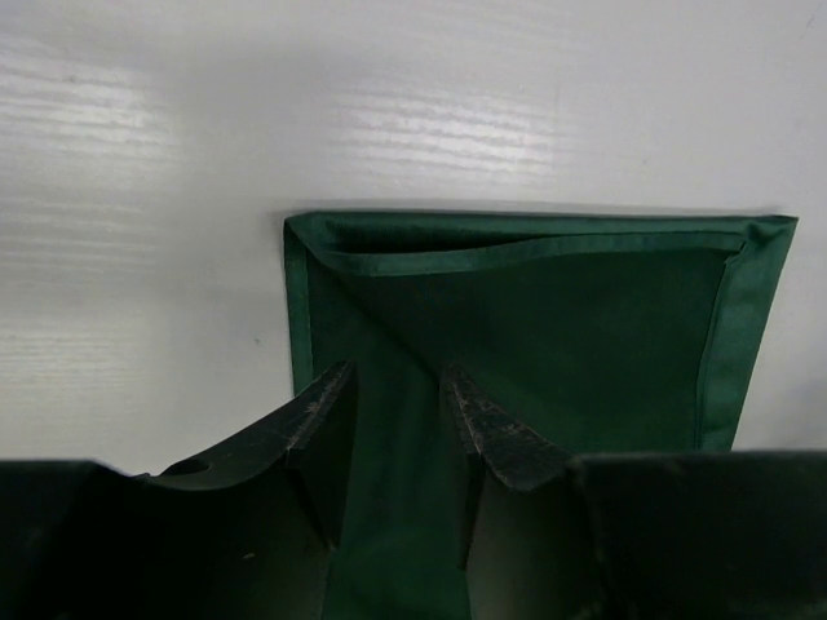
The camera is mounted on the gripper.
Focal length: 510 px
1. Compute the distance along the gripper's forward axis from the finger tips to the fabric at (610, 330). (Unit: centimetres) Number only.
7.2
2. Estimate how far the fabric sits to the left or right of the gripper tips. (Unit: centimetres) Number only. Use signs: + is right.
+10.3
